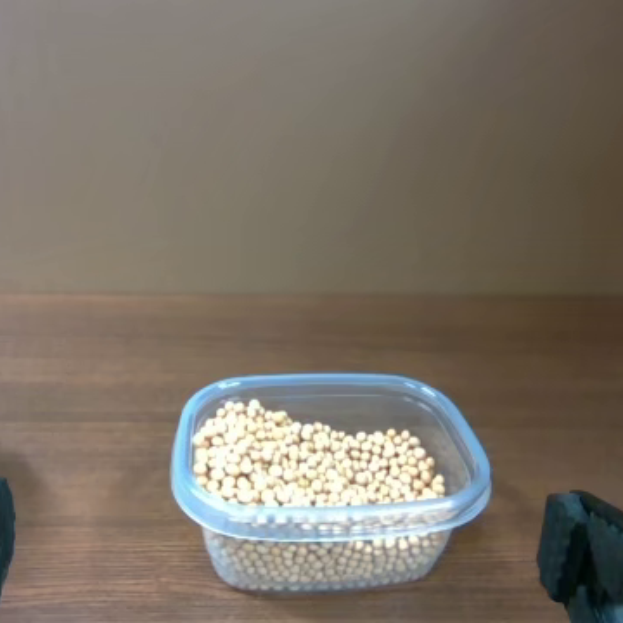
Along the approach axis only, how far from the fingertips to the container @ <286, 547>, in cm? I'd say 12.1 centimetres.
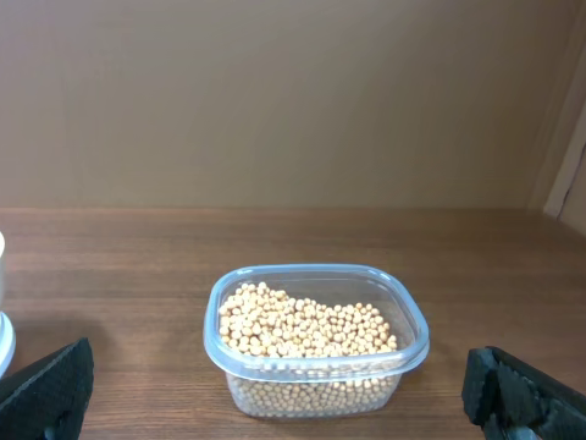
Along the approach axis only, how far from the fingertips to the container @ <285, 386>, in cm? I'd say 12.1 centimetres.
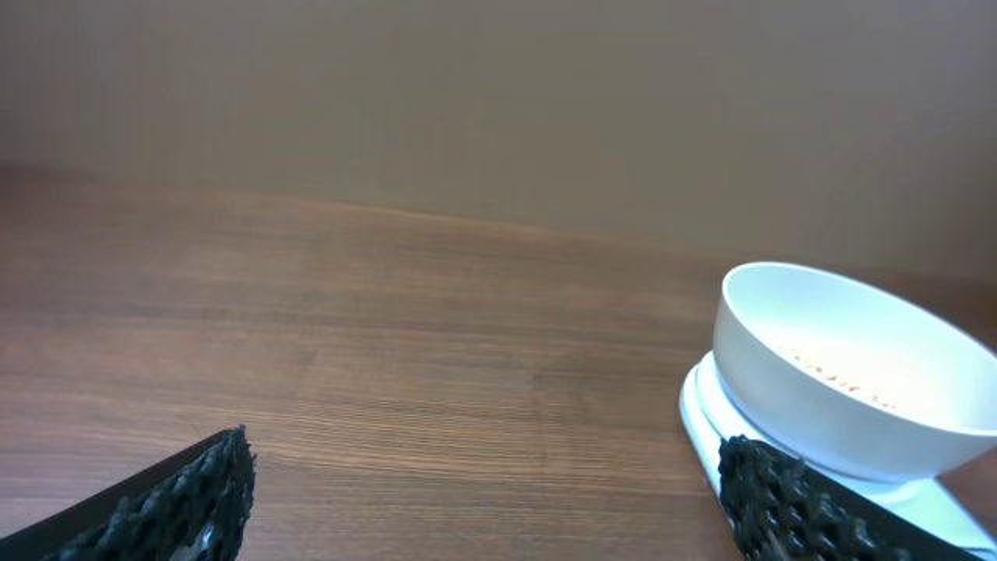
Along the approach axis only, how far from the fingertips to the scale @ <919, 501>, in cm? I'd say 14.3 centimetres.
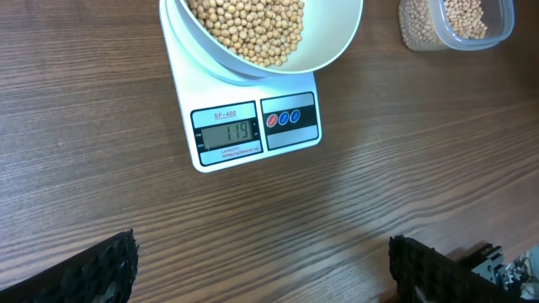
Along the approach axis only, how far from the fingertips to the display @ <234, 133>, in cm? I'd say 18.6 centimetres.
